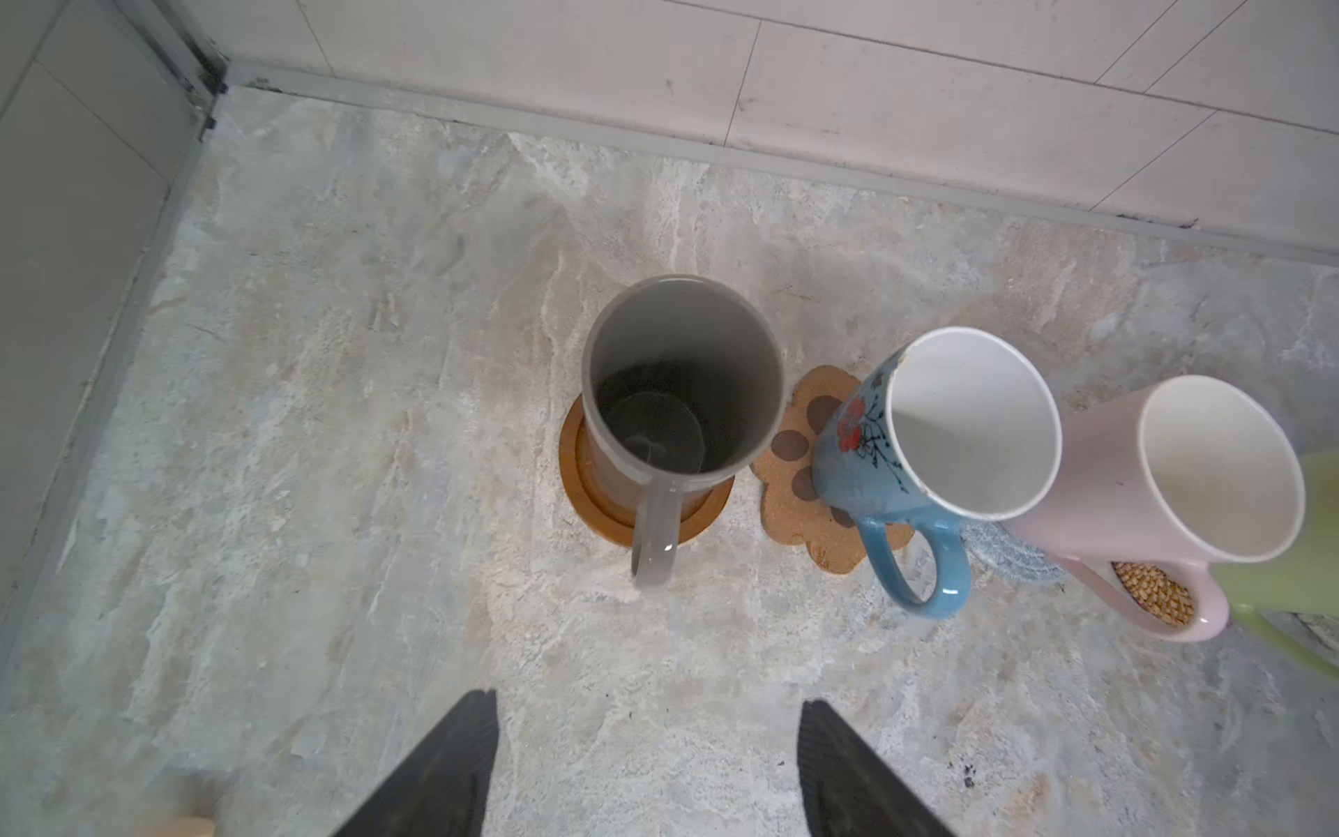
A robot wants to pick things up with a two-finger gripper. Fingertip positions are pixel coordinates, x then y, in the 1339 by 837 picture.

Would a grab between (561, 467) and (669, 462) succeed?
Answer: No

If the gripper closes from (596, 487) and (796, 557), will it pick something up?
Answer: No

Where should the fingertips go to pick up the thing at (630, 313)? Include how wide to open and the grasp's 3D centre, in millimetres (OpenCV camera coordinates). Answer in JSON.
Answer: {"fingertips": [[577, 356], [741, 490]], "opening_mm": 90, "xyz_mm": [2, -5, 205]}

